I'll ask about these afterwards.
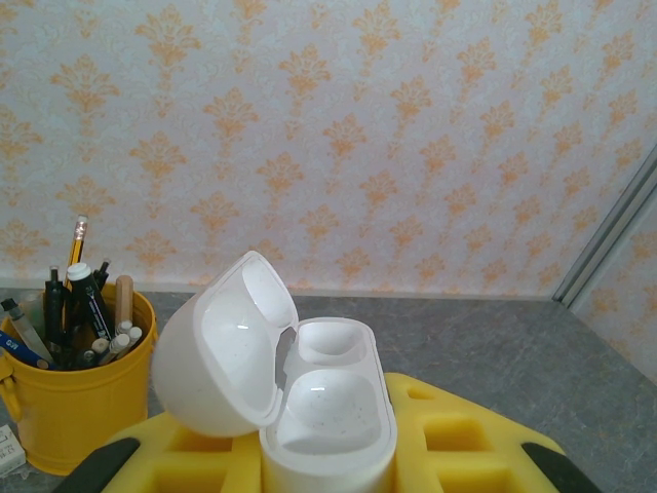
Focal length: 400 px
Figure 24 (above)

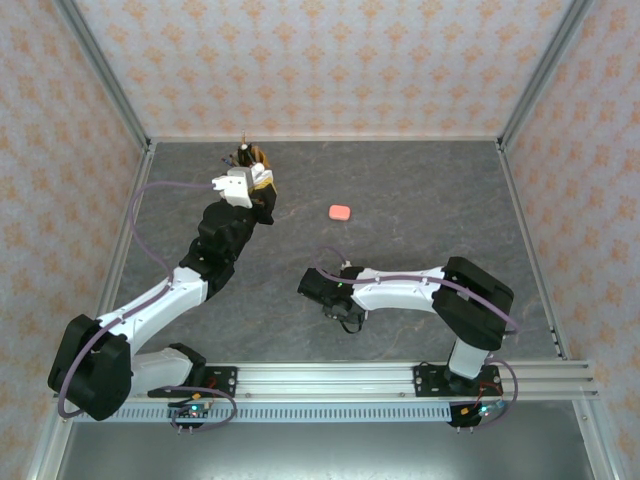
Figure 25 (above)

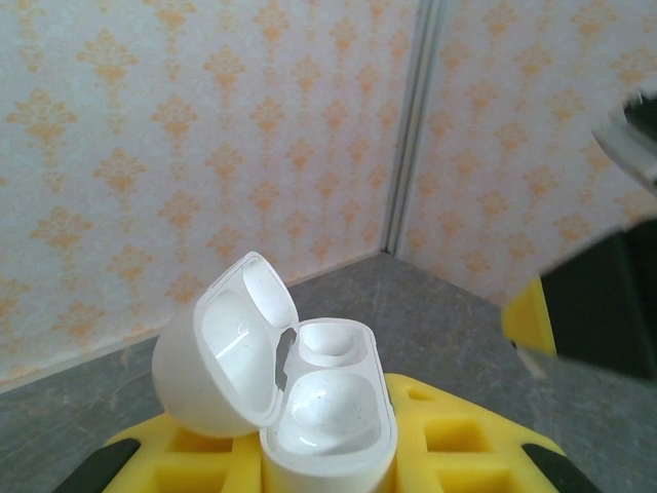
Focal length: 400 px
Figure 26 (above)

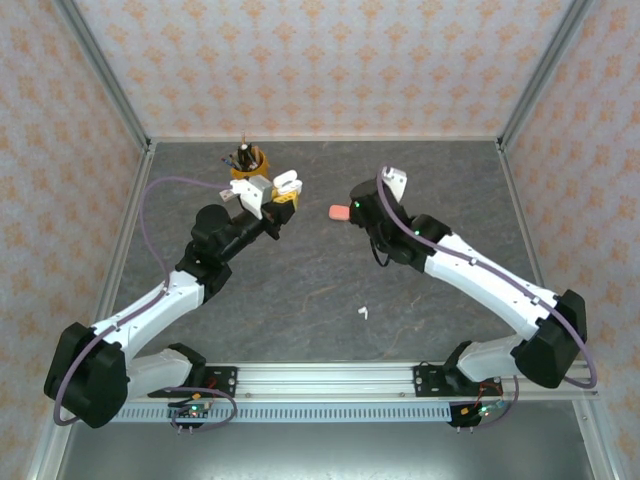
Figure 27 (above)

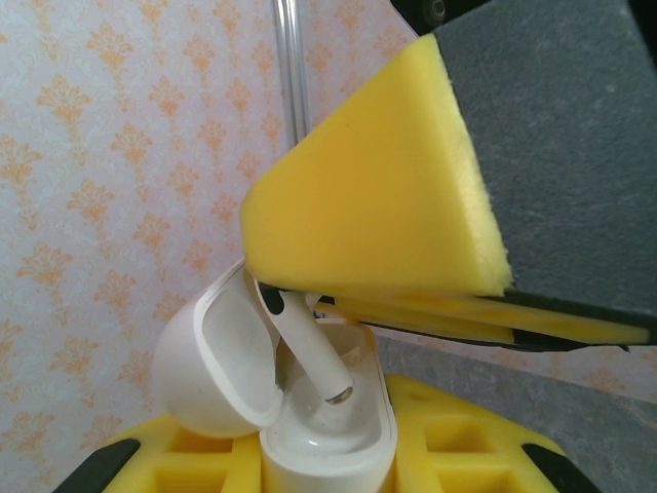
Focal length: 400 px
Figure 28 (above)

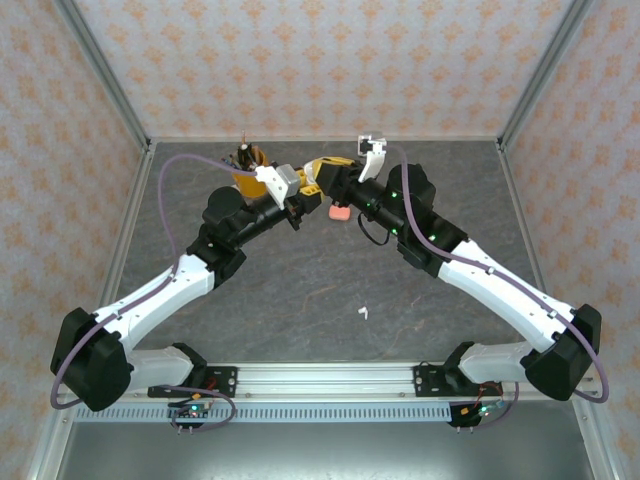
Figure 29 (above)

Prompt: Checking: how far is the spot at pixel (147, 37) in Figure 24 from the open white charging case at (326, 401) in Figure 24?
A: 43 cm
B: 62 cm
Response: A

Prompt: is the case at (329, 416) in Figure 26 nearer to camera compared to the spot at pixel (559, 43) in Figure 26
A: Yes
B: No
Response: A

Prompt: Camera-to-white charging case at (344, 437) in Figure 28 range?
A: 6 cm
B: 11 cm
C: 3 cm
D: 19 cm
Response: A

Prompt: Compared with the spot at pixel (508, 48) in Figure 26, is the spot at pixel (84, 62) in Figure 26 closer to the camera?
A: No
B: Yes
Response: B

